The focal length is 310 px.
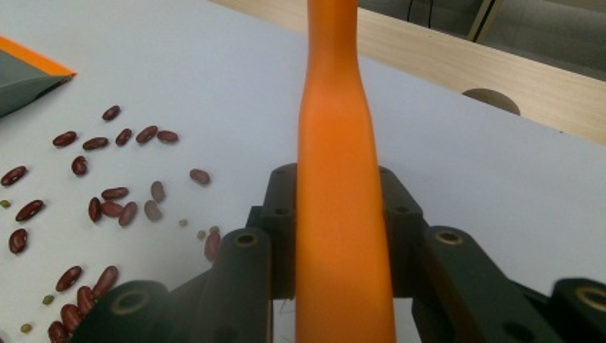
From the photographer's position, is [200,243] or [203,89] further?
[203,89]

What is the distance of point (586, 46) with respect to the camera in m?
1.328

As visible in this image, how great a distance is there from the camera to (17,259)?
17.9 cm

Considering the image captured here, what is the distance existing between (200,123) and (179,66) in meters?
0.075

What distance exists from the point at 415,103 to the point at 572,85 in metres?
0.154

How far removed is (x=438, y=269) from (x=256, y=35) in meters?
0.282

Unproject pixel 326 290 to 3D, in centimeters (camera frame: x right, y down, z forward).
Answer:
(0.5, 2.7, 7.0)

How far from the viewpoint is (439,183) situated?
0.196 m

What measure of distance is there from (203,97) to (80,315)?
0.164m

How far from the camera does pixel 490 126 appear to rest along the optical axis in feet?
0.721

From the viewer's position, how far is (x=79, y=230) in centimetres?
18.8

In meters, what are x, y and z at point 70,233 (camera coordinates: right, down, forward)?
(-0.141, 0.038, 0.187)

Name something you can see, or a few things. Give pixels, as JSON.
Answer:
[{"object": "brush", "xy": [336, 107]}]

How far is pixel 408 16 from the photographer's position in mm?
1449

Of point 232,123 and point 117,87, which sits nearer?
point 232,123

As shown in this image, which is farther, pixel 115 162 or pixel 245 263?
pixel 115 162

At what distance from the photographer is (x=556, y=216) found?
0.180 m

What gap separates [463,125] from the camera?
8.71 inches
